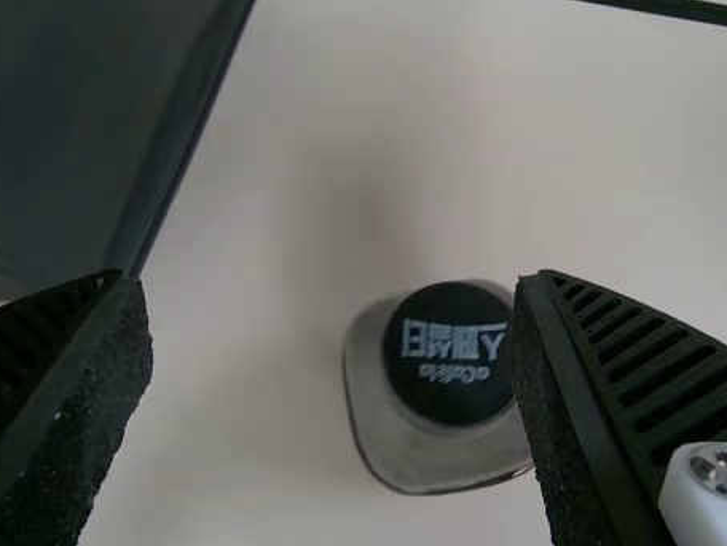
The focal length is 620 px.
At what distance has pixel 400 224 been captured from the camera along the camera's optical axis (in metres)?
0.337

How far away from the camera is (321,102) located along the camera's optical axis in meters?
0.362

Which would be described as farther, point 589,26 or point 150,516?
point 589,26

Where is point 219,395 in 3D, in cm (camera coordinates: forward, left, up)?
(31.9, 7.3, -6.1)

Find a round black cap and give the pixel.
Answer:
(448,353)

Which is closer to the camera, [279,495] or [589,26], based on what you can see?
[279,495]

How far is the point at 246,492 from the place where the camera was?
30.5 centimetres

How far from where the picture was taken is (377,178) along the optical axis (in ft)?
1.135

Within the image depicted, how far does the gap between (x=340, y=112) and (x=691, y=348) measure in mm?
294

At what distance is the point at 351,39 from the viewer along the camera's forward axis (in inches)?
14.68

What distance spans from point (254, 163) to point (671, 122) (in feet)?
0.783

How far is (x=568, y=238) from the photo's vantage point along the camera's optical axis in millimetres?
329

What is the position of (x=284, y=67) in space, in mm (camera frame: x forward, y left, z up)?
(370, 48, 124)

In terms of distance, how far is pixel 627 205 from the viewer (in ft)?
1.089

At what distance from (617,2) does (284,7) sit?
0.680ft

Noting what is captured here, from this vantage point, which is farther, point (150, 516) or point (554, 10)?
point (554, 10)

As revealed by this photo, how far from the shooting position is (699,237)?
32.4cm

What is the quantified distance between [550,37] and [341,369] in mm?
231
